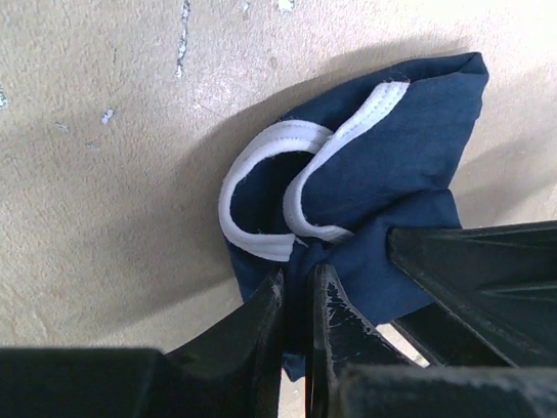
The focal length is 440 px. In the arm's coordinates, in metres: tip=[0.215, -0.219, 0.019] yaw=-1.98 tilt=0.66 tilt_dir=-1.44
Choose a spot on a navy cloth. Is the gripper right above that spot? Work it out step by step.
Navy cloth: at (376, 191)
Spot straight below the gripper: (285, 252)
Gap right in the image ≈ 0.032 m
Gap up in the image ≈ 0.020 m
Image right, in the arm's axes = (cos(yaw), sin(yaw)) = (cos(-1.98), sin(-1.98)) = (-0.398, -0.917)
Image up, in the arm's axes = (-sin(yaw), cos(yaw)) = (0.917, -0.398)
Move = gap right * image right + gap up * image up = 0.032 * (-0.398, -0.917) + 0.020 * (0.917, -0.398) = (0.006, -0.037) m
Goal = tip + move = (0.215, -0.219) + (0.006, -0.037) = (0.221, -0.256) m
Distance to move = sqrt(0.006^2 + (-0.037)^2) = 0.037 m
Lined up (within 0.02 m)? 0.037 >= 0.02, so no
